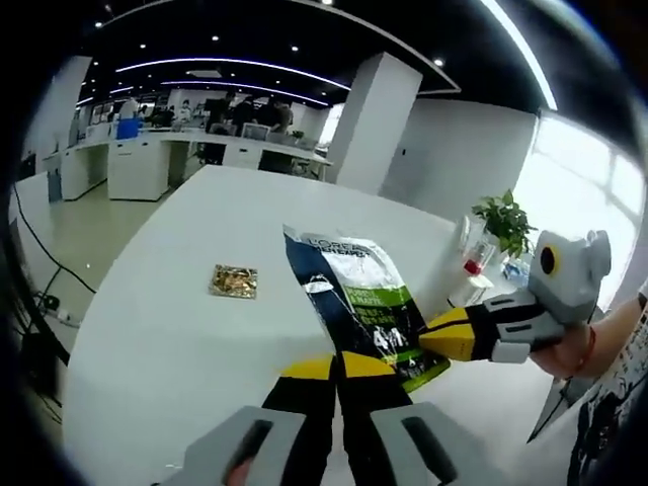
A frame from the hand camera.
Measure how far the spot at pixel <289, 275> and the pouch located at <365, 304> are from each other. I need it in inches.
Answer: 7.3 in
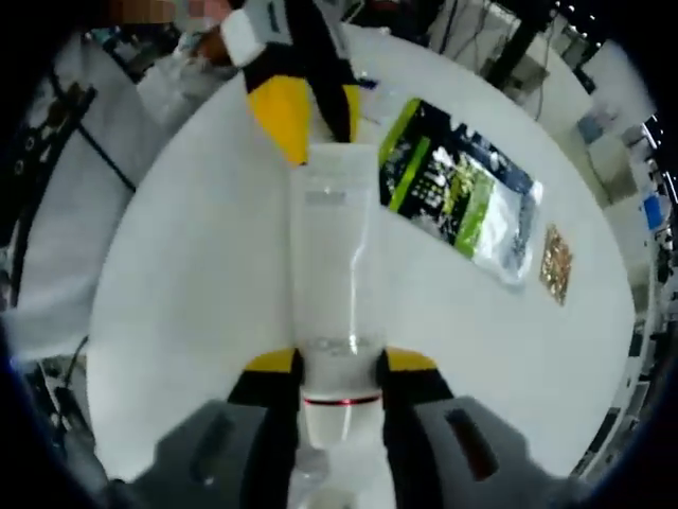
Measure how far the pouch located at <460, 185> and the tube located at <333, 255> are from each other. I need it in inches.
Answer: 4.7 in
